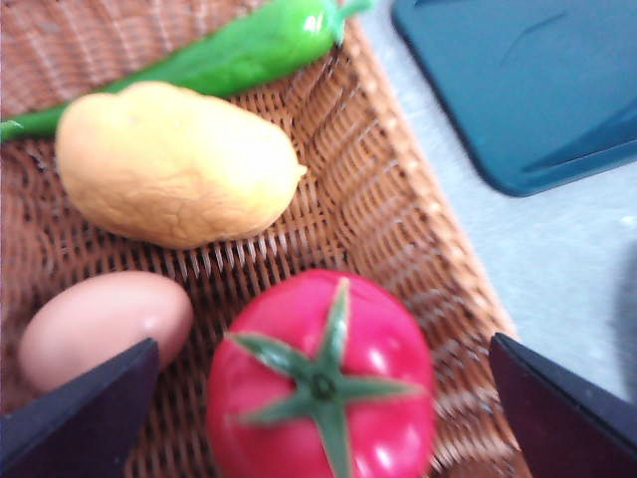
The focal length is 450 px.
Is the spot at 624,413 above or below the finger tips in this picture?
below
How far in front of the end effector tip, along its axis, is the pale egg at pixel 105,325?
35 mm
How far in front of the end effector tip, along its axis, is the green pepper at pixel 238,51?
120 mm
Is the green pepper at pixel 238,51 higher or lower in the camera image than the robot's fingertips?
higher
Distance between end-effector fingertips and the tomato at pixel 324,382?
16 mm
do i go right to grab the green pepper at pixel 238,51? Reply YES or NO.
NO
